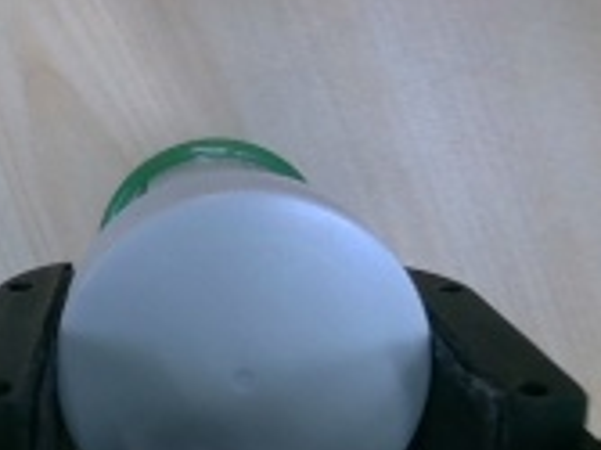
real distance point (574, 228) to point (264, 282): 5 in
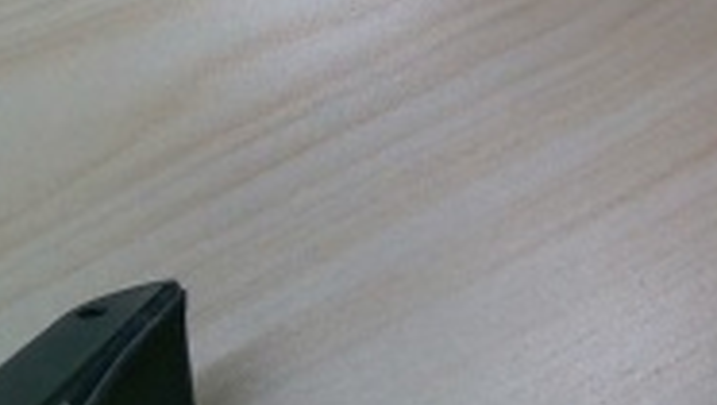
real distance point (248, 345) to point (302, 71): 2 in
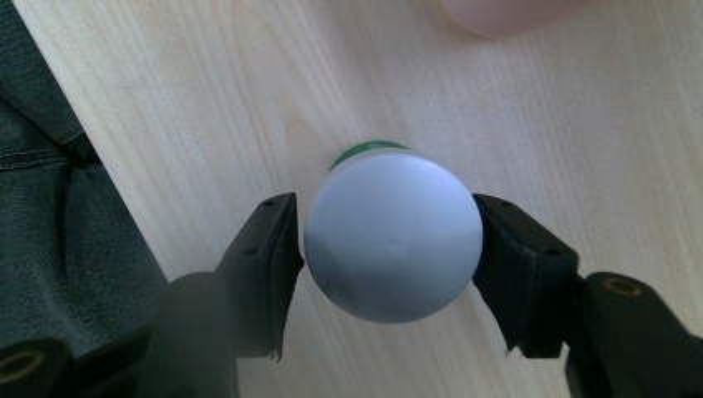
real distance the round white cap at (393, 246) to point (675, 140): 5 in
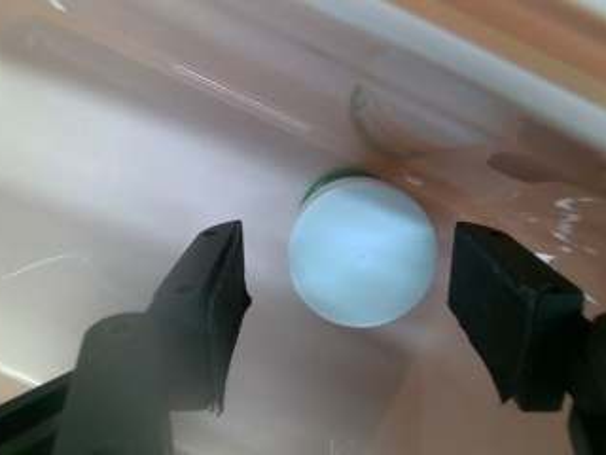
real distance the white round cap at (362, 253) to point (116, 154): 4 in
